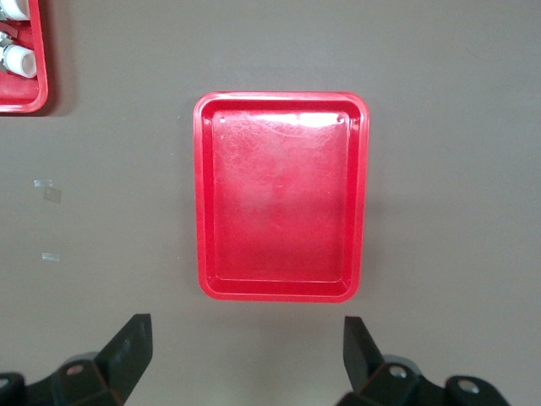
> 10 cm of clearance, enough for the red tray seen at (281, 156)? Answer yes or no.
no
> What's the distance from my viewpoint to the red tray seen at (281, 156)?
0.528 m
